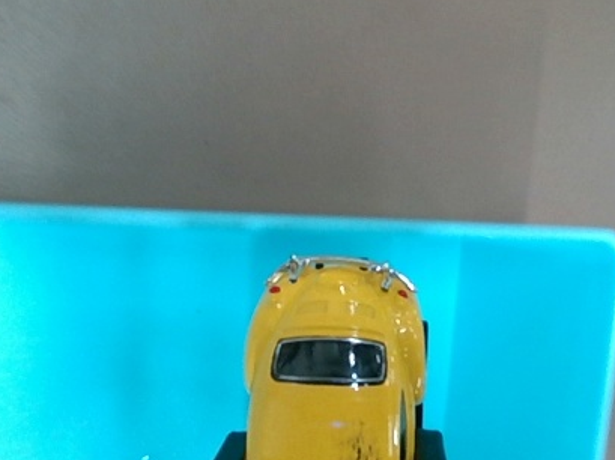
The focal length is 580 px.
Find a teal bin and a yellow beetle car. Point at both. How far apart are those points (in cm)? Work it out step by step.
Teal bin: at (65, 341), depth ≈ 22.7 cm
Yellow beetle car: at (336, 367), depth ≈ 12.7 cm
Gap in the image plane ≈ 11.2 cm
Depth gap = 22.7 - 12.7 = 10.0 cm
Straight-line distance = √(gap in the image plane² + depth gap²) = √(11.2² + 10.0²) = 15.0 cm
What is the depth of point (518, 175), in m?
0.313
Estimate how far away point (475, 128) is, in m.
0.299
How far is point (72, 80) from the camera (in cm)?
22.3
